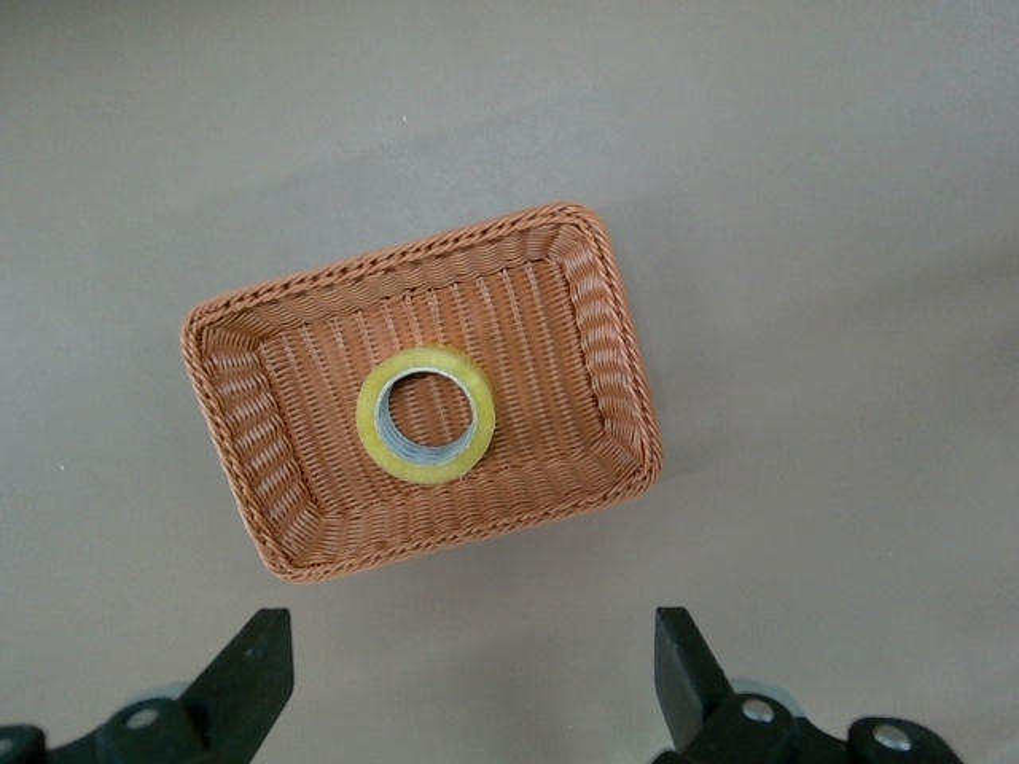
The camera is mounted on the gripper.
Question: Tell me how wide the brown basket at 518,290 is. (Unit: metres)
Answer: 0.240 m

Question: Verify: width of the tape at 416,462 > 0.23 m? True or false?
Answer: False

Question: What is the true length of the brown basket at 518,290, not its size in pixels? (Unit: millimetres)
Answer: 341 mm

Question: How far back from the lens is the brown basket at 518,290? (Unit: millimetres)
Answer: 529 mm

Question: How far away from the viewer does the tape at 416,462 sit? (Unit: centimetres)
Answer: 50.4 cm

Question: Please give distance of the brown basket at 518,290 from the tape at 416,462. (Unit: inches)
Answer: 6.6 in

